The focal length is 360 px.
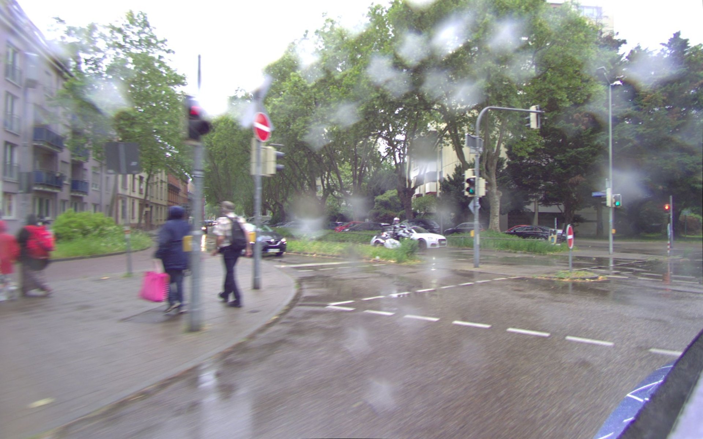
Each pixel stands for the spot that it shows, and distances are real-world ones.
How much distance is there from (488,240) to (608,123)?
59.4 ft

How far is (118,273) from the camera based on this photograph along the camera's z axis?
9.36 metres

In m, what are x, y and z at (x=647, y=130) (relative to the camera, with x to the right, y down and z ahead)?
(23.18, -6.32, 28.05)

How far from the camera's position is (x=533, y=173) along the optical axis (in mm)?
37092

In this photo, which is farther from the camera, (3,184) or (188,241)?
(3,184)

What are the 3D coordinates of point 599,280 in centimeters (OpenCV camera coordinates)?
(659, 163, 946)

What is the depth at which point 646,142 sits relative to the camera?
98.9ft

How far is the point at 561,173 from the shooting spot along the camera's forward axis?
30861 mm

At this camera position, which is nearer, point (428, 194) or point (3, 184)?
point (3, 184)

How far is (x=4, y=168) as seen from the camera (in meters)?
20.2

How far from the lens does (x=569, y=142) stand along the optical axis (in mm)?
34514

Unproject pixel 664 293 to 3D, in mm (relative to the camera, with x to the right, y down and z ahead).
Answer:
(6184, 1477, 7074)

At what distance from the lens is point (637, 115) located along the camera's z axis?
1217 inches

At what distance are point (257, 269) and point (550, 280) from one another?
25.1ft

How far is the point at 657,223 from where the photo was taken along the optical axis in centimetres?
5030

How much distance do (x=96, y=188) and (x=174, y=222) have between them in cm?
3585

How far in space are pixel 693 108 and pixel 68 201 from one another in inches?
2092

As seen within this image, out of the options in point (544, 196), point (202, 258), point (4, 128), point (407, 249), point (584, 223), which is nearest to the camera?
point (202, 258)

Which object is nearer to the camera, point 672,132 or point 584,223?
point 672,132

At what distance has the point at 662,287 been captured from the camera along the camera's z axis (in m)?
7.71

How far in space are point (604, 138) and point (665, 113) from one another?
4.17m

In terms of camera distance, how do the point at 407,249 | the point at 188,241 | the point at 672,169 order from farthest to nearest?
1. the point at 672,169
2. the point at 407,249
3. the point at 188,241

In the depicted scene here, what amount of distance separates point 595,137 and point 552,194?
18.1 feet
